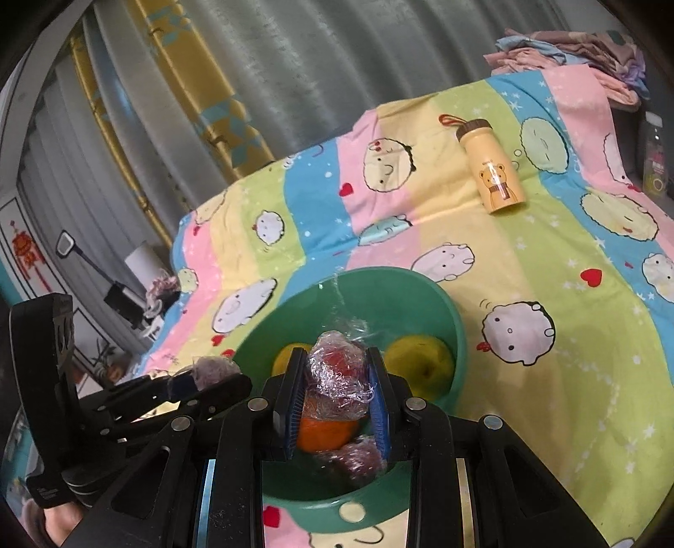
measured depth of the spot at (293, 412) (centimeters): 8.0
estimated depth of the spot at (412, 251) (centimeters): 35.0
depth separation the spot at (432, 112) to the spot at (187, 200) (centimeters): 61.0
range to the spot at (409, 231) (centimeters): 40.2
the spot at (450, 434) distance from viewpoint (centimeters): 6.0
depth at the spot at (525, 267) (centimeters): 22.4
